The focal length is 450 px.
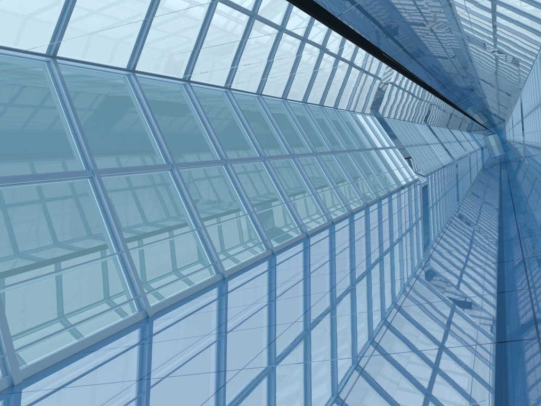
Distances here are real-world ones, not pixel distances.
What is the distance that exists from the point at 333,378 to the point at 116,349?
3.25 meters

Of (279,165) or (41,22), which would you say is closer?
(41,22)

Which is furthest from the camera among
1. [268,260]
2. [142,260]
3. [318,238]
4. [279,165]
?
[142,260]

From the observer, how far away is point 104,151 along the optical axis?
50930mm

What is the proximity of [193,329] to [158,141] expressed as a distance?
478 centimetres

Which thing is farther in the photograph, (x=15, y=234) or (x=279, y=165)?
(x=15, y=234)

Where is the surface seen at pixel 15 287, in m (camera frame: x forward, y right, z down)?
(54.97, -28.15, 8.78)

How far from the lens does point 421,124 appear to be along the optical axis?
133ft

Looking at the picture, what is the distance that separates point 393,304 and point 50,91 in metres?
57.6

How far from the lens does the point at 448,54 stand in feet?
41.4

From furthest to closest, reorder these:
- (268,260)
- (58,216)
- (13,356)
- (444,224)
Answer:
(58,216)
(268,260)
(444,224)
(13,356)

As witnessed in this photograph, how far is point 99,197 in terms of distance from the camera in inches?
294

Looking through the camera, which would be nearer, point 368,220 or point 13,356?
point 13,356

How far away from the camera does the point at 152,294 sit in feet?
161

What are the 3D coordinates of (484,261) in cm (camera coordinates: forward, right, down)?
(489, 214, 55)

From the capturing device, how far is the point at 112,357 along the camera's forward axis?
536cm

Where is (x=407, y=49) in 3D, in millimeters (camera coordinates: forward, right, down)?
(10309, 3316, -3557)

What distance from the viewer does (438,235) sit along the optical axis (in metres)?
7.15

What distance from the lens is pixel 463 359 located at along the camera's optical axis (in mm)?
2923

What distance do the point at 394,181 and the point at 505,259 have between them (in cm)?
1886

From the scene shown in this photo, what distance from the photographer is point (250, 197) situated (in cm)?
3843

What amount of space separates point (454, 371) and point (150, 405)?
2.05 meters

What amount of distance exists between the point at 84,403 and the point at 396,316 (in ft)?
8.31
